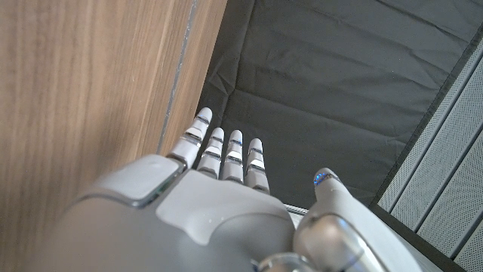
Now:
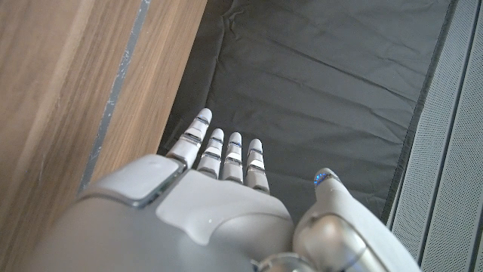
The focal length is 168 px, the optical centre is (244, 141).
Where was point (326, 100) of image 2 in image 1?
[363, 39]
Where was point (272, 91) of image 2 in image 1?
[307, 29]
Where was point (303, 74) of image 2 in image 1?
[343, 9]
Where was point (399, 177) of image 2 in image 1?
[426, 124]
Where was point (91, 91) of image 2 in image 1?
[181, 15]
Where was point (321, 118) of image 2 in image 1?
[355, 58]
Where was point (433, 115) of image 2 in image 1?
out of view
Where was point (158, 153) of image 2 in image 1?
[203, 86]
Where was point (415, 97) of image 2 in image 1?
[469, 37]
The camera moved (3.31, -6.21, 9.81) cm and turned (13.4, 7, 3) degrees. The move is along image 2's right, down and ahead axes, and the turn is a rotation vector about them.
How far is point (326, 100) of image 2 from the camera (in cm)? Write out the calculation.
Match in image 1: (363, 39)
Lens distortion: small, but non-square pixels can throw off triangulation
Depth by eye ≈ 57.9 cm
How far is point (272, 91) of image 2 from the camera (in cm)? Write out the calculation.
Match in image 1: (307, 29)
Lens distortion: small, but non-square pixels can throw off triangulation
Depth by eye ≈ 54.6 cm
